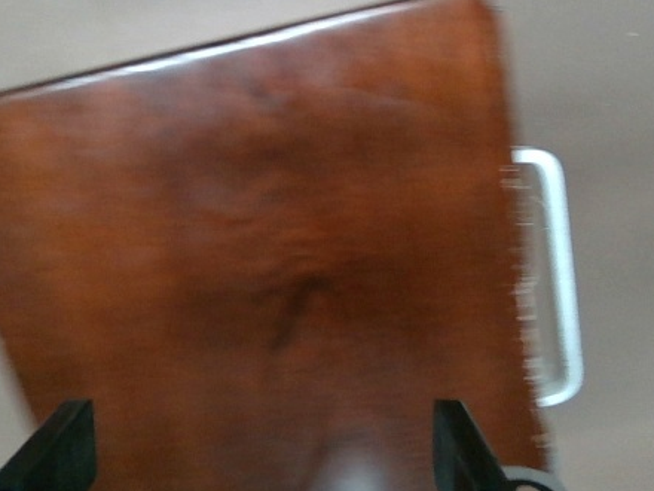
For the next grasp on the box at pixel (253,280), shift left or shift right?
left

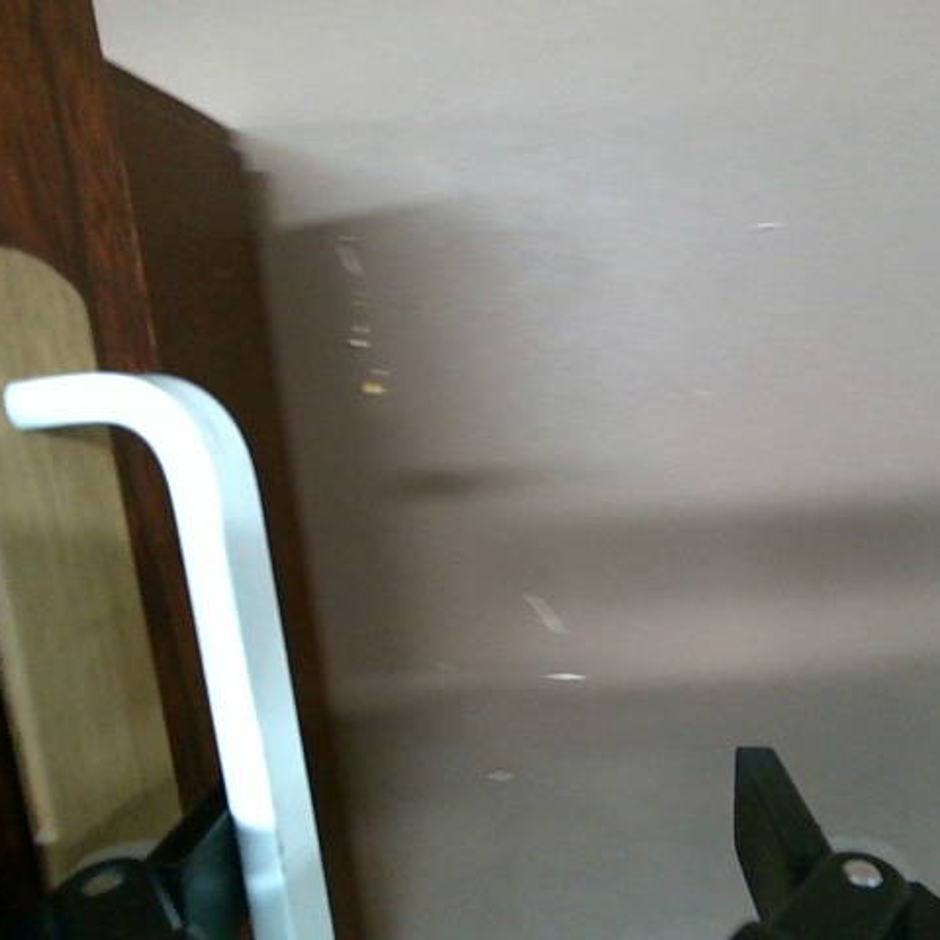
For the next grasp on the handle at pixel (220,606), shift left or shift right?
left

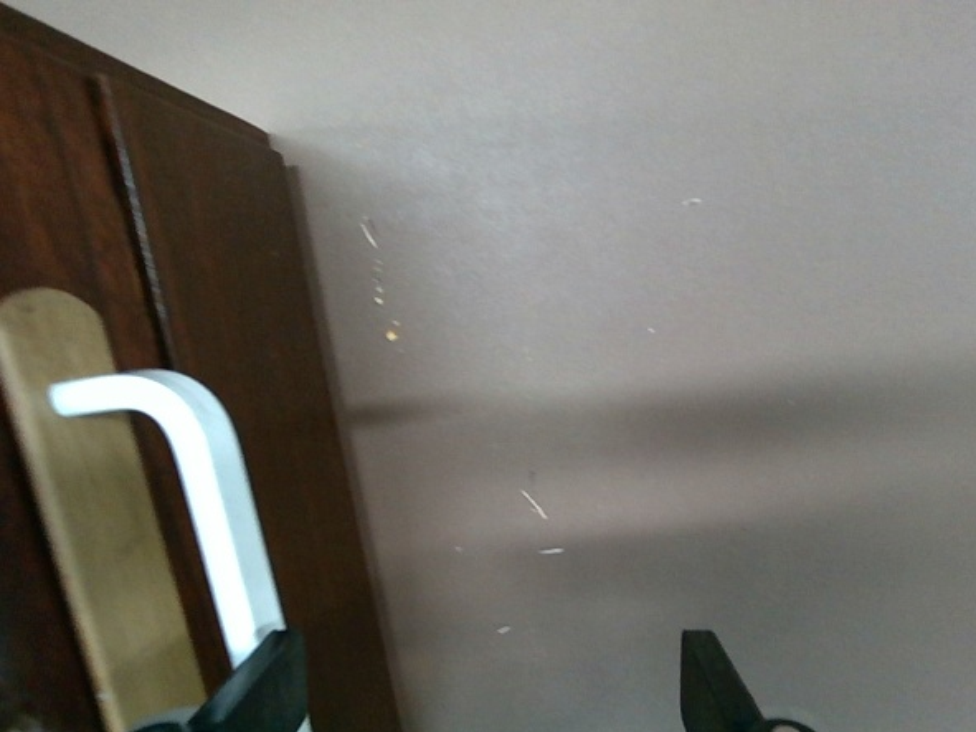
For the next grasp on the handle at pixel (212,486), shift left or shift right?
left

